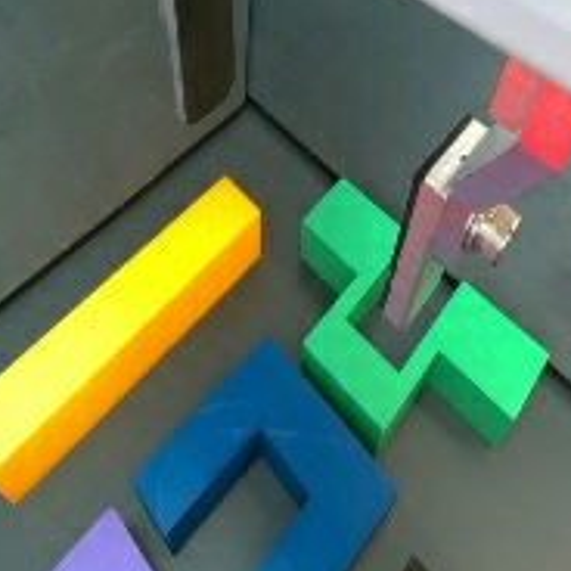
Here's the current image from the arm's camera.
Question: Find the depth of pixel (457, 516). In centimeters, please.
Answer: From where the picture was taken, pixel (457, 516) is about 27.9 cm away.

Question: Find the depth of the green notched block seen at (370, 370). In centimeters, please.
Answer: From where the picture was taken, the green notched block seen at (370, 370) is about 28.5 cm away.

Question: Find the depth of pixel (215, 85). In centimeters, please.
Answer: From where the picture was taken, pixel (215, 85) is about 14.6 cm away.

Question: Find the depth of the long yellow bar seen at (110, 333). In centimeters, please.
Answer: From where the picture was taken, the long yellow bar seen at (110, 333) is about 28.1 cm away.

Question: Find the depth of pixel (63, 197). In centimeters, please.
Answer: From where the picture was taken, pixel (63, 197) is about 34.3 cm away.

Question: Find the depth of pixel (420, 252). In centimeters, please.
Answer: From where the picture was taken, pixel (420, 252) is about 12.3 cm away.

